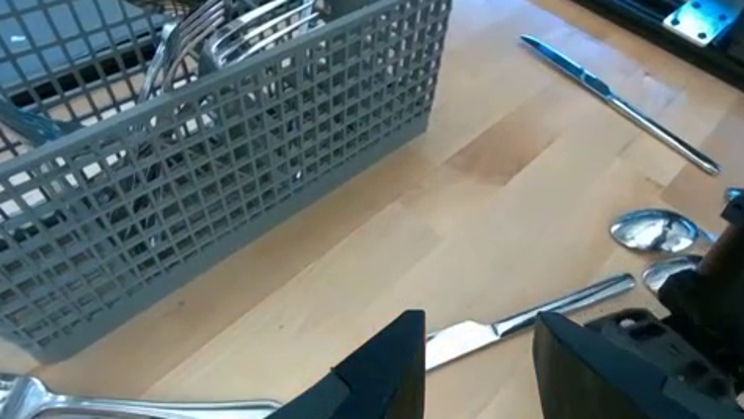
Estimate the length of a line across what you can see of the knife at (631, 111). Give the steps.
True size ≈ 22.4 cm
Opposite edges: (523, 34), (717, 173)
Size in pixels = sqrt((717 - 523)^2 + (173 - 34)^2) = 239 px
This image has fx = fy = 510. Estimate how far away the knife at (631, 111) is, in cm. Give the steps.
Depth = focal length * true size / size in pixels = 510 * 22.4 / 239 = 47.8 cm
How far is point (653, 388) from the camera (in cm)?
6.9
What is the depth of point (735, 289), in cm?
21.6
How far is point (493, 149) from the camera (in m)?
0.412
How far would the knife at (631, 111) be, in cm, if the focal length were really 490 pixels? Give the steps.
Depth = focal length * true size / size in pixels = 490 * 22.4 / 239 = 45.9 cm
